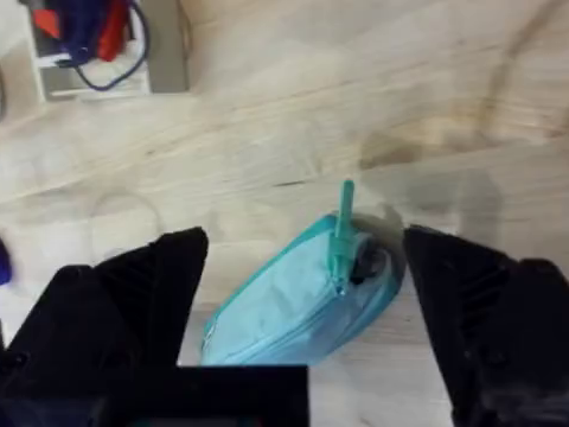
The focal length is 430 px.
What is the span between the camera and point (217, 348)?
31.0cm

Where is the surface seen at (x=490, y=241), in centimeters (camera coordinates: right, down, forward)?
(12.9, 1.7, 26.7)

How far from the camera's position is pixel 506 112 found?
0.244 meters

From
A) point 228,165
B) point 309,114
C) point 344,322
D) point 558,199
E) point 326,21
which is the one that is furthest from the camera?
point 228,165

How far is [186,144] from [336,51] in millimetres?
177

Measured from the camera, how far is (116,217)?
51.4 centimetres

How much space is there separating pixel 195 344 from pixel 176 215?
0.483 feet

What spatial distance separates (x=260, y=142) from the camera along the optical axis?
35.8 centimetres

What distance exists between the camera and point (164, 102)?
41.7cm

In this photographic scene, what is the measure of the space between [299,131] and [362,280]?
129 mm

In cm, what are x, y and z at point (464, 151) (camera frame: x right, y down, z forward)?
(11.1, -3.8, 26.3)

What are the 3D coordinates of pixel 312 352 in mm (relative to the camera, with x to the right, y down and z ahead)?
(18, 91, 285)

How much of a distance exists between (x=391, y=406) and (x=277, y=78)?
0.274 meters

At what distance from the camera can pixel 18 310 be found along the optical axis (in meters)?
0.769

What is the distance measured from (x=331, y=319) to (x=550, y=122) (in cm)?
16.8

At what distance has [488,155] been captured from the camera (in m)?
0.255

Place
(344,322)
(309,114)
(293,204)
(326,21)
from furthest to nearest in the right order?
(293,204) → (309,114) → (326,21) → (344,322)

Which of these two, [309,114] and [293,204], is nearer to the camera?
[309,114]

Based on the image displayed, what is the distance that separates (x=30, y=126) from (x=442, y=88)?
543mm

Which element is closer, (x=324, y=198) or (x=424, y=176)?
(x=424, y=176)

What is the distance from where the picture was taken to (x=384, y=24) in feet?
0.899

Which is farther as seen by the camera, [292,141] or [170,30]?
[170,30]

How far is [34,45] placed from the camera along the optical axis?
447 mm
